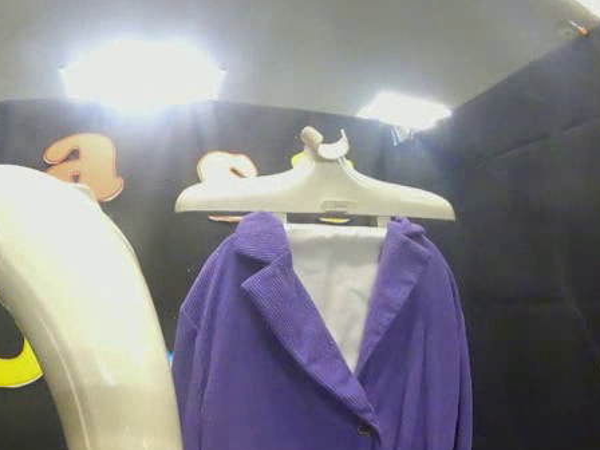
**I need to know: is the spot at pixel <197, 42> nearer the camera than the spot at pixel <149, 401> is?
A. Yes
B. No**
B

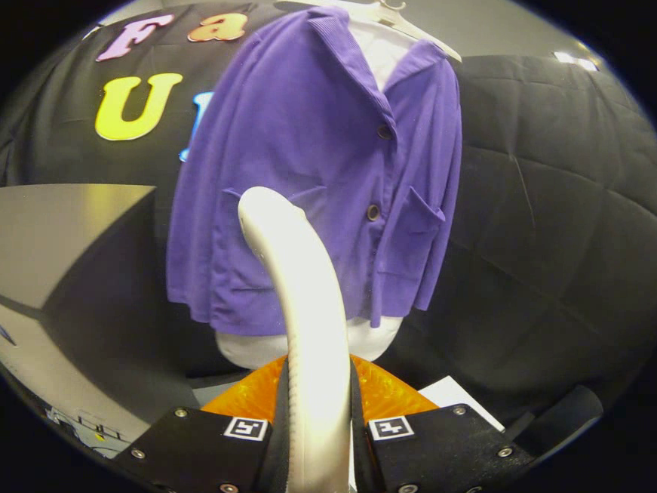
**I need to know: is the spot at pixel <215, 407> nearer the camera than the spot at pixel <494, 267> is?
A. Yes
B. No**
A

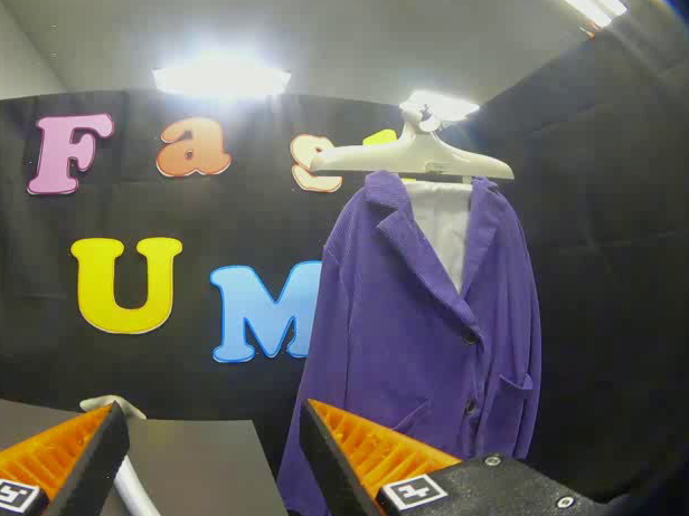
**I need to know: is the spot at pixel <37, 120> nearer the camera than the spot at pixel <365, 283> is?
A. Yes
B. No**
B

